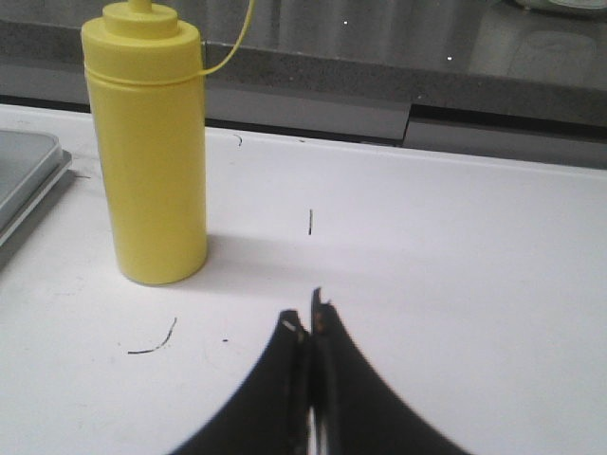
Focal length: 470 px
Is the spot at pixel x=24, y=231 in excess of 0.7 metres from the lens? no
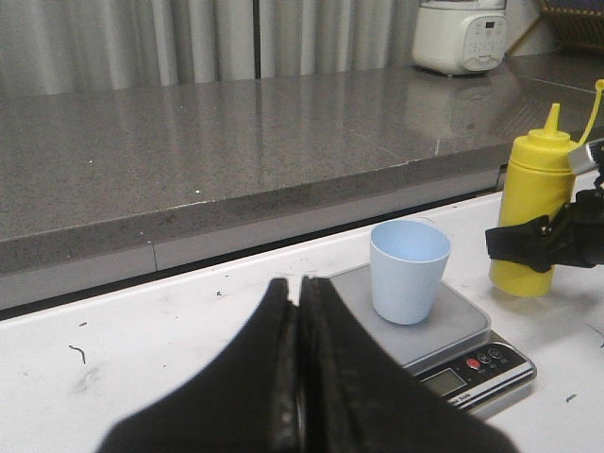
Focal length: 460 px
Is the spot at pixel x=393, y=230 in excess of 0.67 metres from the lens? no
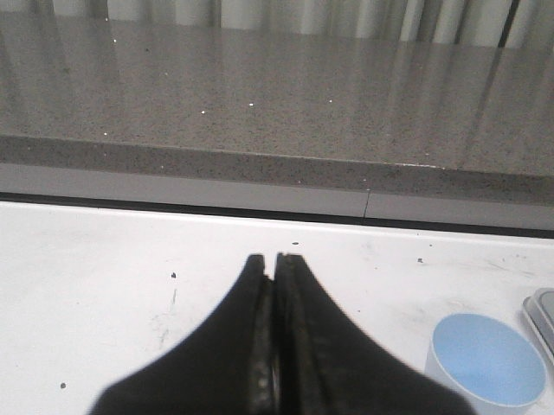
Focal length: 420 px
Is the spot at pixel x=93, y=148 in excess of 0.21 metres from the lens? yes
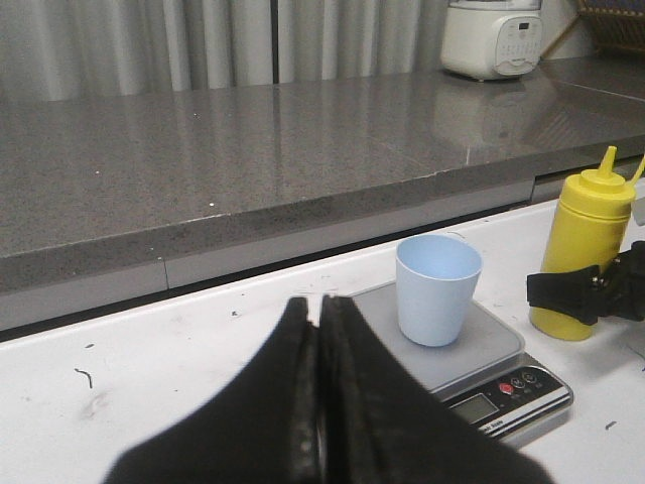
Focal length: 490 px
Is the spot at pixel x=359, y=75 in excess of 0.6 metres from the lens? yes
